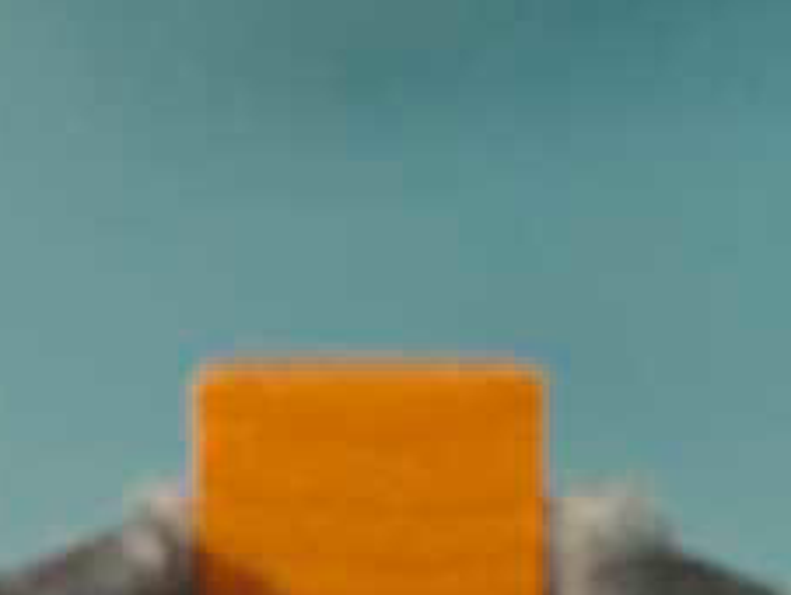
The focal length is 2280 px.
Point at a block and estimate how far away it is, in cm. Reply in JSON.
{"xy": [372, 533], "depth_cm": 15.2}
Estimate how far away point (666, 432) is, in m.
0.288
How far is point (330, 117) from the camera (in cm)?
28.7
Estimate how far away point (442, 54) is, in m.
0.287
